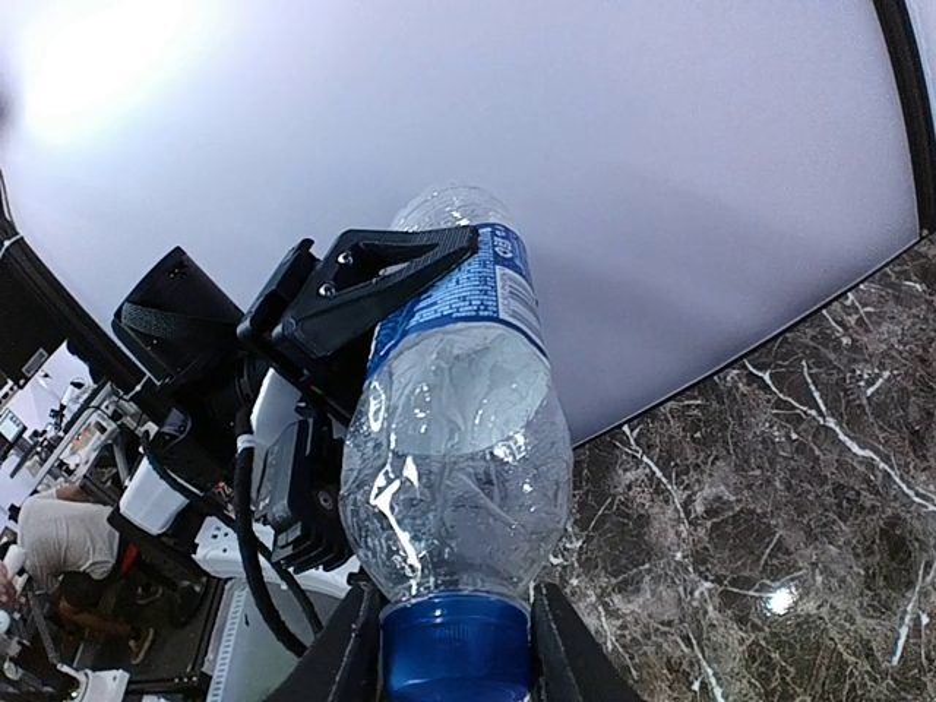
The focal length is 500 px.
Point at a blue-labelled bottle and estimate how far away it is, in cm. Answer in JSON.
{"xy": [457, 476], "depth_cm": 11.0}
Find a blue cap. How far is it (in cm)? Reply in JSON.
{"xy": [457, 647], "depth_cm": 8.0}
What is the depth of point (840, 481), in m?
0.340
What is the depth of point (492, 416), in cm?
12.2
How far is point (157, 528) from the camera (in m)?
0.405
